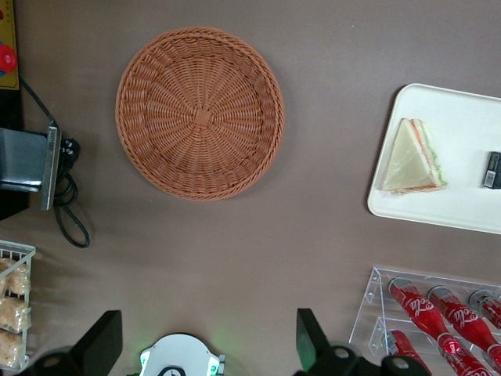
Does the tray at (x=463, y=121) need to be pushed right or left to be horizontally centred in the photo?
a) right
b) left
b) left
Can you tell me if the basket at (x=199, y=111) is narrow enough for a gripper that opens to 70 centimetres?
a) Yes
b) No
a) Yes
right or left: where does the tray at (x=463, y=121) have to go to get to the basket at (x=199, y=111)?
a) right
b) left
b) left
If the robot picked up the sandwich and carried it over to the basket at (x=199, y=111), would it move up or down in the image?
a) up
b) down
a) up
hey, quick one: which side does the sandwich need to scoot toward to be centred horizontally in the picture?
a) left
b) right
a) left
